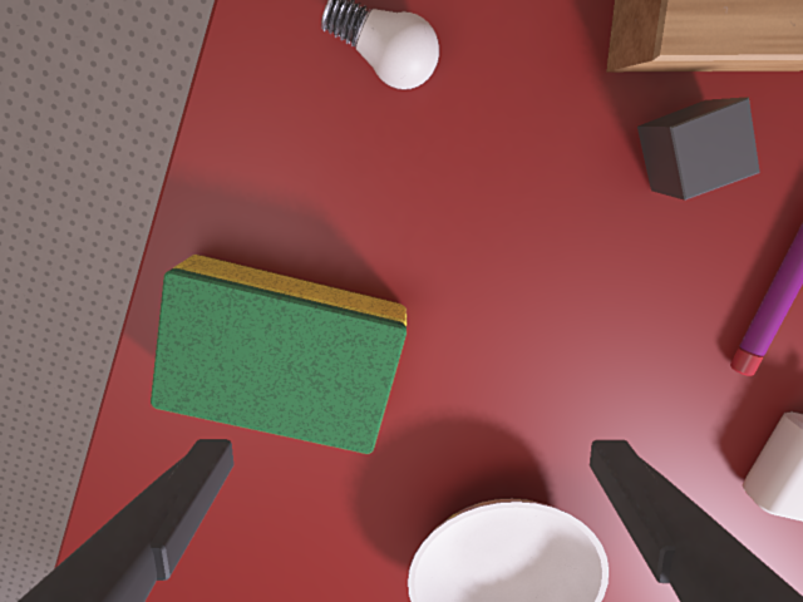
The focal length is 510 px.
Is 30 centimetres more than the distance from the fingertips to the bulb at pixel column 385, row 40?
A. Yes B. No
A
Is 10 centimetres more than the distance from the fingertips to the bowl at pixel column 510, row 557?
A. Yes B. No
B
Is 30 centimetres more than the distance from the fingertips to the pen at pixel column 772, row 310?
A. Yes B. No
A
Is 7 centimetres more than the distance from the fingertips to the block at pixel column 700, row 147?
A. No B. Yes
A
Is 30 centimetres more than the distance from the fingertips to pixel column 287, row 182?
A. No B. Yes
B
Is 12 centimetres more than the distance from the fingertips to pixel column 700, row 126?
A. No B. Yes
A
